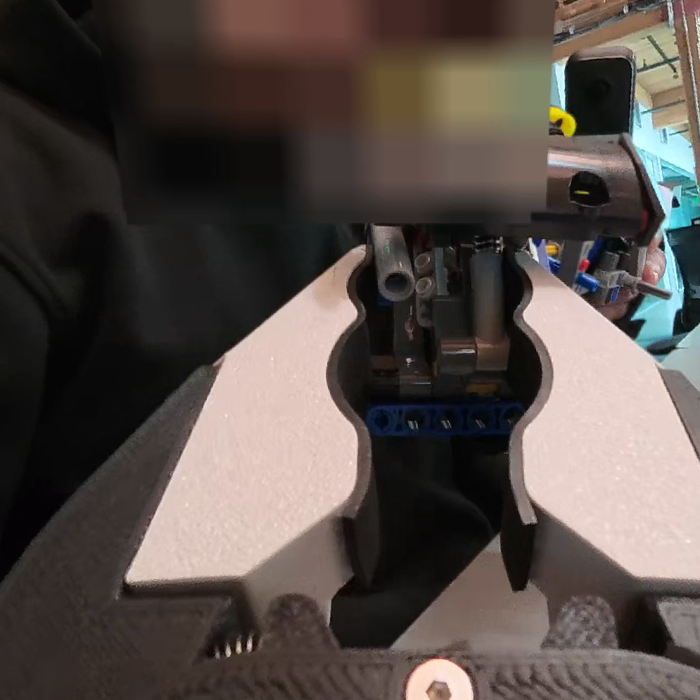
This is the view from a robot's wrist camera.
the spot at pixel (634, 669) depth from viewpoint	5.1 centimeters
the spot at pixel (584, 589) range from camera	6.7 centimeters
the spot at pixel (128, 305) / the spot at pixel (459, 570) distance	24.1 centimeters
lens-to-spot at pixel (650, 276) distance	28.7 centimeters
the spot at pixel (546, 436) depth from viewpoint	7.8 centimeters
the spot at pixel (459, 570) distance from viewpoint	35.4 centimeters
